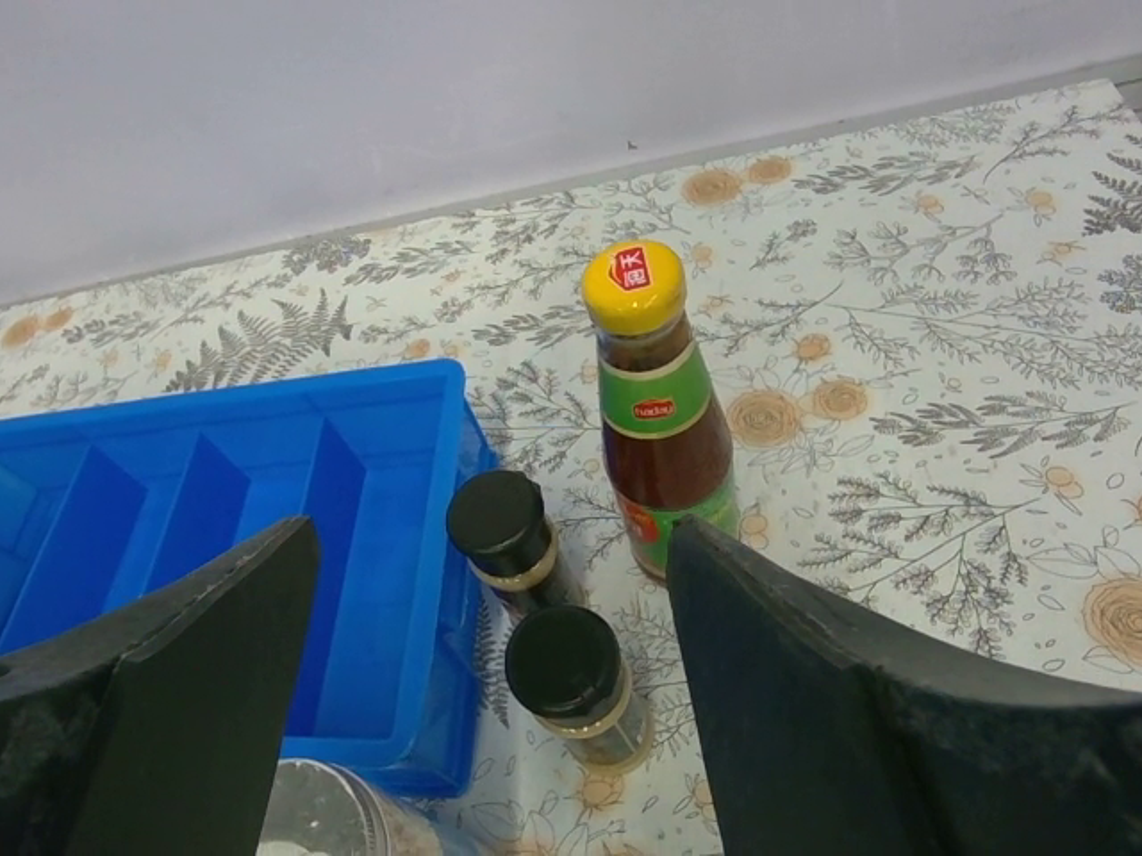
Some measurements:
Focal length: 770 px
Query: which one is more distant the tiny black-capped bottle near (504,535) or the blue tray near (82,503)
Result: the blue tray
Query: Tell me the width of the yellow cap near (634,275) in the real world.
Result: 32 millimeters
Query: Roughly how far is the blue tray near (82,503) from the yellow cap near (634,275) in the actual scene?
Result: 381 millimeters
